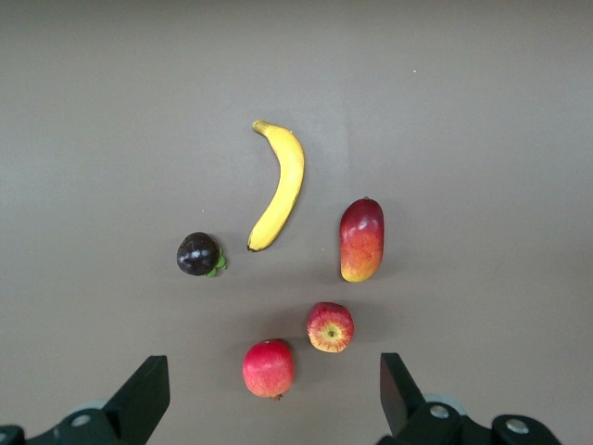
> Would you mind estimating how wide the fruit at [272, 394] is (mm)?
75mm
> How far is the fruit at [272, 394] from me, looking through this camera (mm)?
506mm
